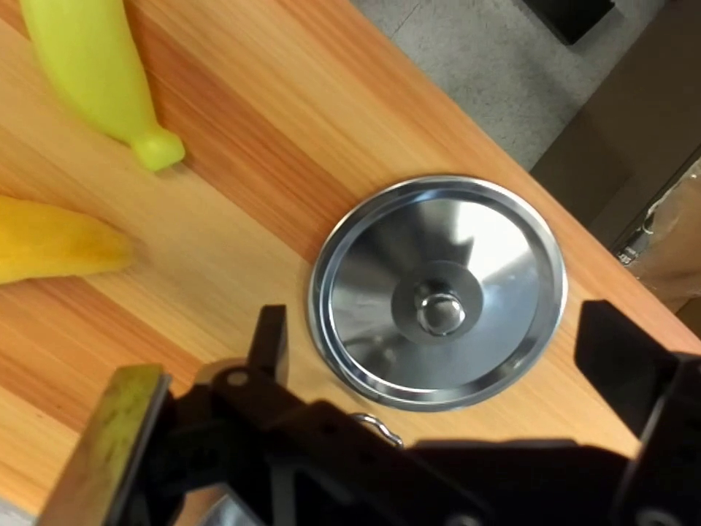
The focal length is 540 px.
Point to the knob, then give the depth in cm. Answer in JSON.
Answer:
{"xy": [440, 313], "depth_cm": 21.2}

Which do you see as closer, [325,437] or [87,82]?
[325,437]

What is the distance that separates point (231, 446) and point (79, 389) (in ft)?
0.480

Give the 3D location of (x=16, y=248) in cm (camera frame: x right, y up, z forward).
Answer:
(-10.8, 0.5, 17.2)

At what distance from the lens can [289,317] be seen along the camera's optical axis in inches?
8.41

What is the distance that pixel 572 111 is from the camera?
77.3 centimetres

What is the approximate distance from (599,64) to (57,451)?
78.8cm

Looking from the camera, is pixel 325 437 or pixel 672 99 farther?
pixel 672 99

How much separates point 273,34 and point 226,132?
0.120 ft

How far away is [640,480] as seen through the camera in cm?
7.5

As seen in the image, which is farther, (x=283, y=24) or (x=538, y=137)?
(x=538, y=137)

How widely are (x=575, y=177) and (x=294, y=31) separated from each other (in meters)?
0.555

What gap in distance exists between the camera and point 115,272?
0.669 ft

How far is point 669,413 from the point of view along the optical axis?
0.091m

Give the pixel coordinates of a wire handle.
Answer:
(379, 427)

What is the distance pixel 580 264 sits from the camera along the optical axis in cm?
21.3

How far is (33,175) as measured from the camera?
0.190m

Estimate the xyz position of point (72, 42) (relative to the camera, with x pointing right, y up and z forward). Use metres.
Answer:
(-0.081, 0.064, 0.154)

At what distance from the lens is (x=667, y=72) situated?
59.7cm
